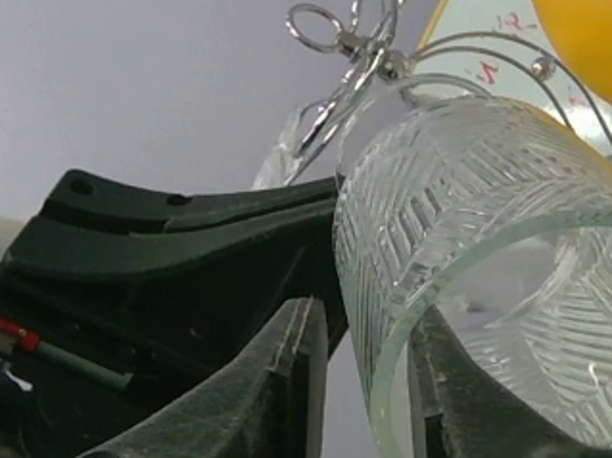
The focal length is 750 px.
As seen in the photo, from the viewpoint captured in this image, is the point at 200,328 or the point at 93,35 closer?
the point at 200,328

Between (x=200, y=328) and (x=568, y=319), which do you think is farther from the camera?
(x=200, y=328)

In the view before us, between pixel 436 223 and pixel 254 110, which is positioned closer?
pixel 436 223

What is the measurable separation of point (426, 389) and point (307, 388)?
0.034 m

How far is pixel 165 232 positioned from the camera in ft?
0.803

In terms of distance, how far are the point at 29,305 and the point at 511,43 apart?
545 millimetres

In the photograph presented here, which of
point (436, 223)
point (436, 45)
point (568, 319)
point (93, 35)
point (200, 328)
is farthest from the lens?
point (93, 35)

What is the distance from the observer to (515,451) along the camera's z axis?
0.074 meters

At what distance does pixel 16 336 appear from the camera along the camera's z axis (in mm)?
233

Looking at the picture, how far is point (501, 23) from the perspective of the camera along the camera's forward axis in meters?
0.670

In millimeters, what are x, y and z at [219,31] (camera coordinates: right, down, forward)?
(-88, -206, 797)

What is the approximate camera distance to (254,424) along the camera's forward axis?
89 millimetres

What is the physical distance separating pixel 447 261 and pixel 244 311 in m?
0.119

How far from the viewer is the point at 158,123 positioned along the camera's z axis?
0.788 meters

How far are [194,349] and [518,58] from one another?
0.519m

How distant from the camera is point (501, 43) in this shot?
0.671 meters

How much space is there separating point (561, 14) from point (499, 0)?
38.5 centimetres

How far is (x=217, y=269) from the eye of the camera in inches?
9.06

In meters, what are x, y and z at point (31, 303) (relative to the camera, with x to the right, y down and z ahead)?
(-0.081, 0.022, 0.234)

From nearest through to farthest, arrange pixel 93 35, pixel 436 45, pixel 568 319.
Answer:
pixel 568 319 → pixel 436 45 → pixel 93 35

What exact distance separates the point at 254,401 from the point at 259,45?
2.435 ft

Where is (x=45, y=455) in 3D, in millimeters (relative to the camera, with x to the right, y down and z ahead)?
(-87, 76, 265)

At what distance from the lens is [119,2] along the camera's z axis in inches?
30.87
